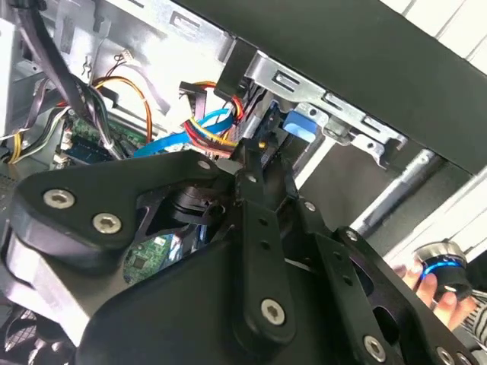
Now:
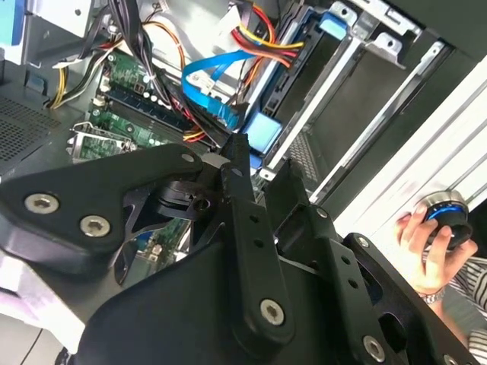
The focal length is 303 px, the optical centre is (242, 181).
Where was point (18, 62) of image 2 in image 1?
out of view
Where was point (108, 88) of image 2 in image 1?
[69, 146]
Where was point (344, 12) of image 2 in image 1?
[313, 112]
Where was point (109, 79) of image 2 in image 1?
[71, 133]
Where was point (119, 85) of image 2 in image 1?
[82, 139]
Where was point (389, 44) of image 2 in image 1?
[370, 146]
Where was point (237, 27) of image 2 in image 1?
[188, 121]
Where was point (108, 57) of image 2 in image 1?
[68, 111]
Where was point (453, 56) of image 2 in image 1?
[444, 169]
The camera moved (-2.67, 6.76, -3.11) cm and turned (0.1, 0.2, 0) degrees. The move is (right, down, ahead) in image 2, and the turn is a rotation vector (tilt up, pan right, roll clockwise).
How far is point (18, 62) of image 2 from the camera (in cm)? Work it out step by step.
Same point in image 1: out of view, so can't triangulate
Estimated depth ≈ 19.9 cm
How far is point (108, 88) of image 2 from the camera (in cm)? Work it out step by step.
Same point in image 1: (69, 146)
Lens distortion: small
Corrected for the turn = (69, 146) rotated by (-0.1, -0.2, 0) degrees = (68, 146)
Disparity in y = 146 − 88 = 58 px
Pixels from centre = 146 − 181 = -35 px
Depth = (focal length × move down − pixels from centre × move ahead) ÷ disparity = (303 × 6.76 − (-35) × (-3.11)) ÷ 58 = (2048.28 − 108.85) ÷ 58 = 1939.43 ÷ 58 = 33.4 cm
